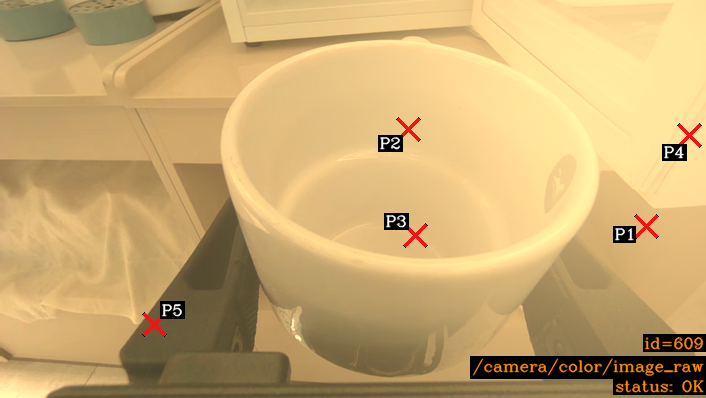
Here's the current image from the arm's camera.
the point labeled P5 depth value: 6.9 cm
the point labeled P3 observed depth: 13.7 cm
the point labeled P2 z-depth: 12.9 cm
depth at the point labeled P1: 69.0 cm
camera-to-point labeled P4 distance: 19.2 cm
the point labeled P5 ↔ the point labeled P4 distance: 25.8 cm
